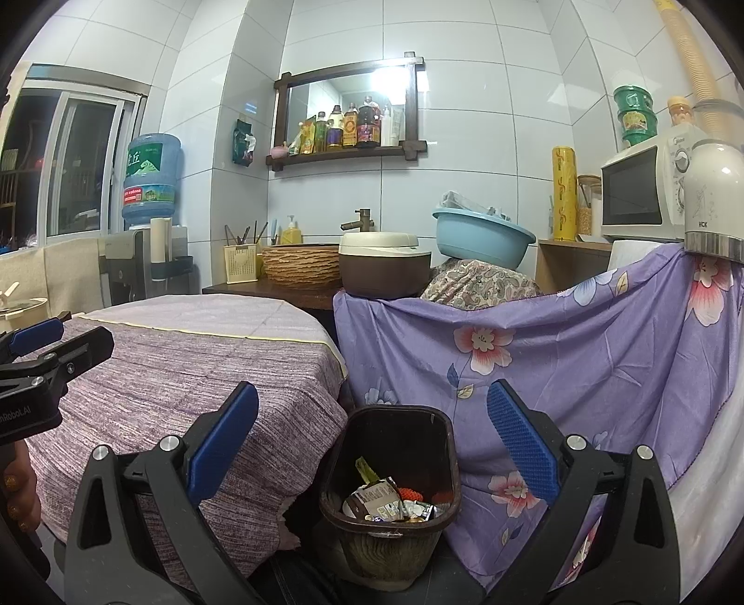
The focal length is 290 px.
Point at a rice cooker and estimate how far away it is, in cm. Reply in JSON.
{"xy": [386, 265], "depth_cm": 76.3}
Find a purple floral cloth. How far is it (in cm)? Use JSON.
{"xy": [587, 364], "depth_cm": 38.3}
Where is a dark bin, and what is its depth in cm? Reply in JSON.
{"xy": [407, 444], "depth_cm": 57.6}
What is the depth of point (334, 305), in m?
0.820
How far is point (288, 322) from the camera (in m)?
0.597
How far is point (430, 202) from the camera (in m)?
1.153
